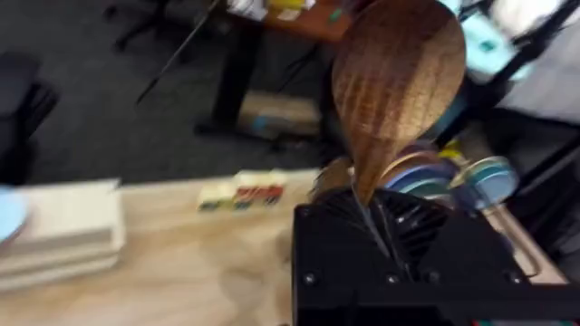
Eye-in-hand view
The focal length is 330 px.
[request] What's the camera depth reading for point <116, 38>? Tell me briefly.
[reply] Roughly 2.3 metres from the viewpoint.
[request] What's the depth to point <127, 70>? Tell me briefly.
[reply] Somewhere near 2.1 metres.
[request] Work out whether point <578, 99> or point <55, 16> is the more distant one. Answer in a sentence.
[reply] I'd go with point <55, 16>.
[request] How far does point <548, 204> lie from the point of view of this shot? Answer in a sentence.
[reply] I'd estimate 1.5 metres.
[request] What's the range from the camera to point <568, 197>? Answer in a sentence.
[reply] The depth is 1.1 metres.
